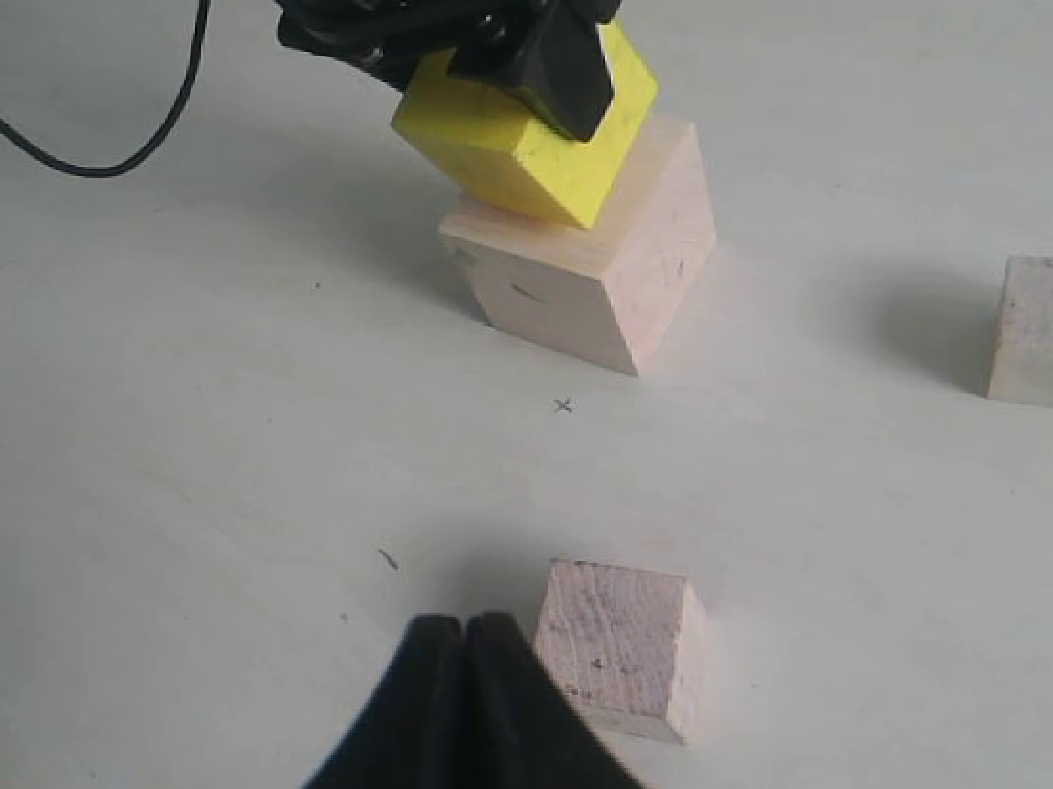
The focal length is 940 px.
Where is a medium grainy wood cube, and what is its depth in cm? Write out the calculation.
Location: (1032, 345)
Edges: (1027, 402), (1041, 257)
Span in the image = sqrt((1041 - 1027)^2 + (402 - 257)^2) = 146 px
Real span: about 5.3 cm
Depth = focal length * real span / span in the image = 940 * 5.3 / 146 = 34.1 cm
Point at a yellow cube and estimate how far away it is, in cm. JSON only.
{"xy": [466, 125], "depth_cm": 32.5}
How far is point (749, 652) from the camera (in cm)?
35.7
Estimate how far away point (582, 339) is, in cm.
42.3
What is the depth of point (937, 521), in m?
0.355
